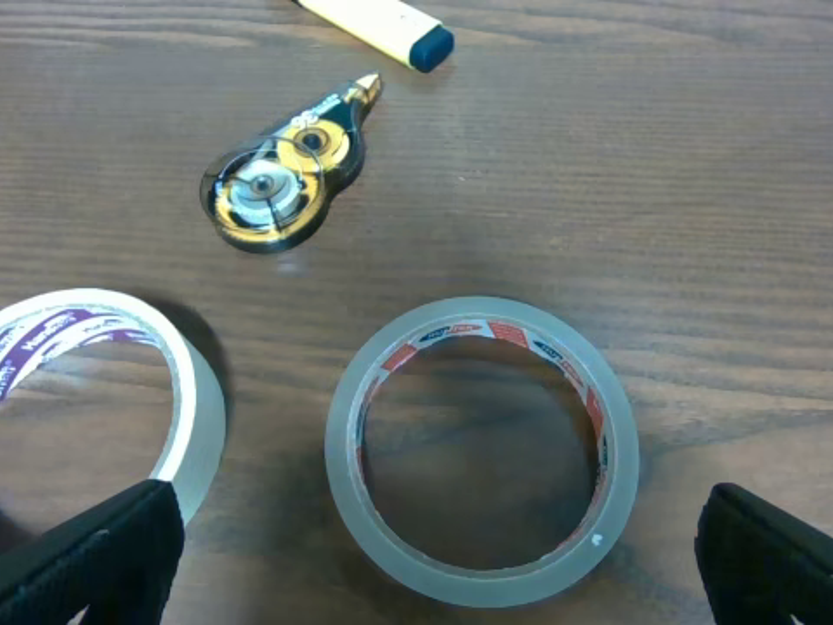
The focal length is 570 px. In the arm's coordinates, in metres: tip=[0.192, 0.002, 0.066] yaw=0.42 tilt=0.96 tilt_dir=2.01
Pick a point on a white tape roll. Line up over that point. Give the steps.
White tape roll: pixel (66, 320)
Going straight down, the gripper lands at: (436, 554)
Gap right in the picture ≈ -0.124 m
Gap up in the picture ≈ 0.071 m
Picture right, in the arm's axes = (cos(yaw), sin(yaw)) = (cos(0.42), sin(0.42)) = (0.913, 0.408)
Picture up, in the arm's axes = (-sin(yaw), cos(yaw)) = (-0.408, 0.913)
Move = gap right · picture right + gap up · picture up = -0.124 · (0.913, 0.408) + 0.071 · (-0.408, 0.913) = (-0.142, 0.014) m
Goal = tip + move = (0.192, 0.002) + (-0.142, 0.014) = (0.050, 0.016) m
Distance to move = √((-0.142)² + 0.014²) = 0.143 m
Lined up before moving (within 0.02 m)? 0.143 ≥ 0.02, so no
